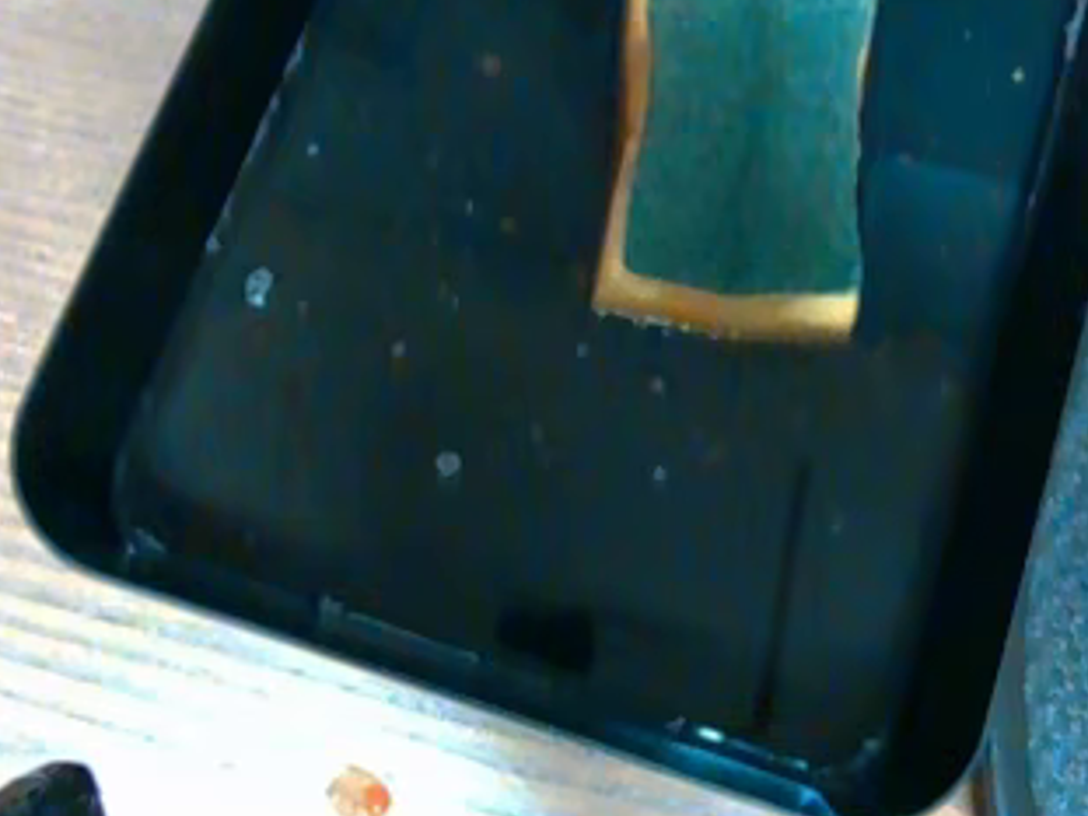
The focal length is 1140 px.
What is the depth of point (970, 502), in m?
0.249
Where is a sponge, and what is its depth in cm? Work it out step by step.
Location: (732, 222)
Edges: (625, 110), (858, 135)
Size in pixels = sqrt((858 - 625)^2 + (135 - 110)^2) = 234 px
Real size: about 5.0 cm
Distance = focal length * real size / size in pixels = 1140 * 5.0 / 234 = 24.4 cm
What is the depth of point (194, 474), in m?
0.241
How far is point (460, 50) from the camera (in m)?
0.266
